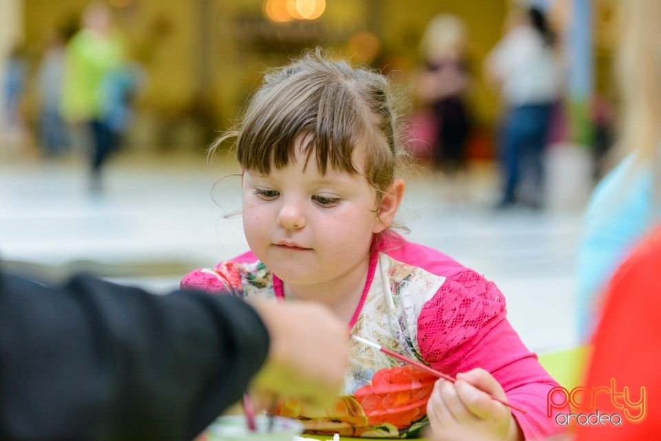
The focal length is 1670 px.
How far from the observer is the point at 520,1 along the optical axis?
1667 cm

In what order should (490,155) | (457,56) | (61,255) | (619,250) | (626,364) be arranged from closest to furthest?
(626,364) < (619,250) < (61,255) < (457,56) < (490,155)

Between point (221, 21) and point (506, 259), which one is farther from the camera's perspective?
point (221, 21)

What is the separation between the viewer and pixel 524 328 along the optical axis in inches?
268

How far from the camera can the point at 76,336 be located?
128 cm

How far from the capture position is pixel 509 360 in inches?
111

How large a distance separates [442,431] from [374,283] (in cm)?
88

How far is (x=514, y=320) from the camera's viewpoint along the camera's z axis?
716 cm

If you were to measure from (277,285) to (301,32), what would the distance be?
106ft

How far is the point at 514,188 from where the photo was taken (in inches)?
560

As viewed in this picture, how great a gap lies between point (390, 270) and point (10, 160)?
23956mm

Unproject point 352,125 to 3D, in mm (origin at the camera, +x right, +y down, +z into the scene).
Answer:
(38, -165, 2900)

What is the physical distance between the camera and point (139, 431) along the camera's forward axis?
133 cm

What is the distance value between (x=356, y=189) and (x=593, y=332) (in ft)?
4.91

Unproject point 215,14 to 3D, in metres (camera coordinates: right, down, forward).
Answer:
(-2.34, -4.21, 34.00)

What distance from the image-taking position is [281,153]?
9.16ft

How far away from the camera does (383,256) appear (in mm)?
3137

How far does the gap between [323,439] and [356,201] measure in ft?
1.37

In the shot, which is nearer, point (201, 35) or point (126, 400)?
point (126, 400)

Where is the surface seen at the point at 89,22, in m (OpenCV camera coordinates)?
(-2.27, -1.86, 15.68)

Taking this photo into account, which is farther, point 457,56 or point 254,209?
point 457,56

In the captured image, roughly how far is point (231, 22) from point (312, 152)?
31.7 metres

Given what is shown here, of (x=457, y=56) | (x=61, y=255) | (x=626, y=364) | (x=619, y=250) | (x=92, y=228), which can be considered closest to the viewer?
(x=626, y=364)
